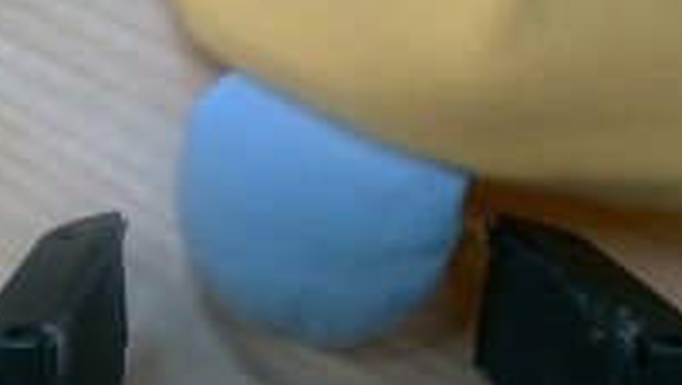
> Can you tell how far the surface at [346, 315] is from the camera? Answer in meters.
around 0.097 meters
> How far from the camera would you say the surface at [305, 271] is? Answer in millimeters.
around 96 millimeters
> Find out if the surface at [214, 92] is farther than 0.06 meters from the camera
yep
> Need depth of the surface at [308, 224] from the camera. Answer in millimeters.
around 95 millimeters
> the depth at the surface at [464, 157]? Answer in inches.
around 3.6 inches
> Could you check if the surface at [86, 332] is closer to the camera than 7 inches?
yep
